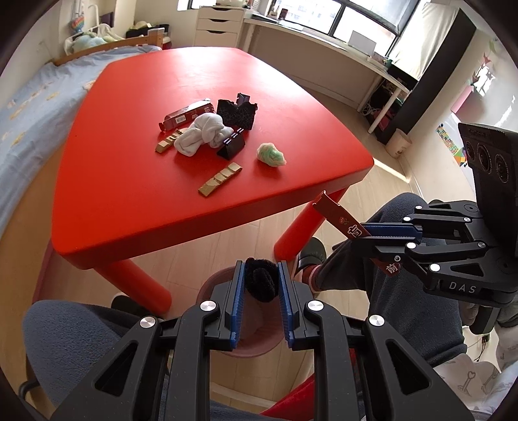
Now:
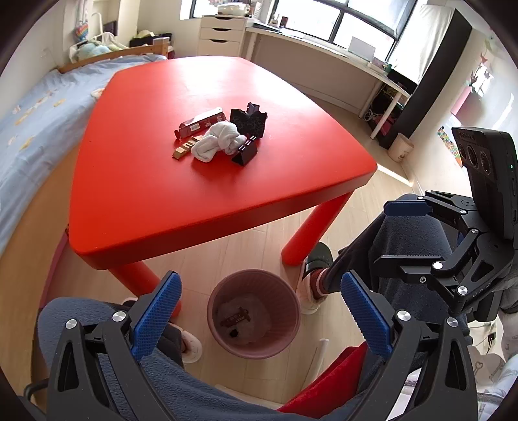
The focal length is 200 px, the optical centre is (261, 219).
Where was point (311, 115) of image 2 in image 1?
[306, 108]
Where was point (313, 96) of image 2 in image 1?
[311, 89]
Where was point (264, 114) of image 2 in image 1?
[254, 105]
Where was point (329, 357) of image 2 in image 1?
hidden
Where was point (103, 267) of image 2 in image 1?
[86, 267]
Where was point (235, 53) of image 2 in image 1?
[231, 44]
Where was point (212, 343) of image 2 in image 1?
hidden
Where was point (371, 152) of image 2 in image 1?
[368, 147]
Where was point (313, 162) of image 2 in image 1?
[306, 157]
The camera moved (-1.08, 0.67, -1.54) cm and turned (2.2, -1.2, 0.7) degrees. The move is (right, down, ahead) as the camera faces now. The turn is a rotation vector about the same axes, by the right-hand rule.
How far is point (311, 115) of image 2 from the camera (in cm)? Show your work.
In image 1: (306, 108)
Lens distortion: too large to triangulate
Depth ≈ 39.2 cm
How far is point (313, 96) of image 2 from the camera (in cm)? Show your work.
In image 1: (311, 89)
Lens distortion: too large to triangulate
Depth ≈ 178.6 cm
